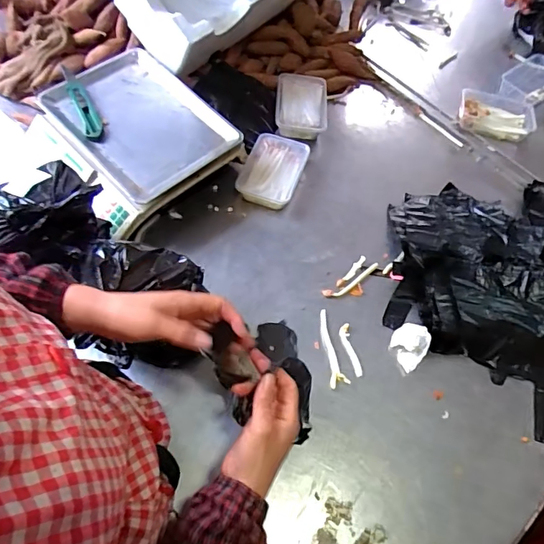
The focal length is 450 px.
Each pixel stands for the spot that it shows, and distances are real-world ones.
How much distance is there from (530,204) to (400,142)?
0.978 feet

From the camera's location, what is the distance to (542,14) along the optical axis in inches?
44.96

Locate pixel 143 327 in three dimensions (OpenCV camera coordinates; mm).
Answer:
(-122, 53, 429)

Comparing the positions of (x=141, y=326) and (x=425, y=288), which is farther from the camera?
(x=425, y=288)

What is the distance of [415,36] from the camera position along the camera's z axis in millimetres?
1184

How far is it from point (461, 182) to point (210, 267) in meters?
0.55

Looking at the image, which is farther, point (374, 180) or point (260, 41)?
point (260, 41)

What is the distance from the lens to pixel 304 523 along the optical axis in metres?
0.62

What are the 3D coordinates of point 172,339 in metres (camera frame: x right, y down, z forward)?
(-0.094, 0.064, 0.428)

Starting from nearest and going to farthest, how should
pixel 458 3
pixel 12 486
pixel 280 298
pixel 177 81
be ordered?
pixel 12 486, pixel 280 298, pixel 177 81, pixel 458 3

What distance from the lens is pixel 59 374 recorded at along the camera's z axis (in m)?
0.34

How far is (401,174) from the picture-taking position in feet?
3.09

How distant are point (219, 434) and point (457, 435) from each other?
361mm

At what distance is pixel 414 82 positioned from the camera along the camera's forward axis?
109.6 centimetres

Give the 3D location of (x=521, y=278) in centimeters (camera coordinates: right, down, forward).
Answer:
(44.1, 1.2, 80.3)

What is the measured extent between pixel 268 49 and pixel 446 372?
2.646ft

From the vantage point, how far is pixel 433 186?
3.028 feet

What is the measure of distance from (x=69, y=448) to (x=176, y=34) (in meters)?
0.76

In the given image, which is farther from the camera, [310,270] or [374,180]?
[374,180]

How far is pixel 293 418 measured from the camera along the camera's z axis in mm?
471

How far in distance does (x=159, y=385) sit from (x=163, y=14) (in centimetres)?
64.8

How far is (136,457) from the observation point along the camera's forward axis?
1.470 feet

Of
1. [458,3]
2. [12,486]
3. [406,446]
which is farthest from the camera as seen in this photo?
[458,3]
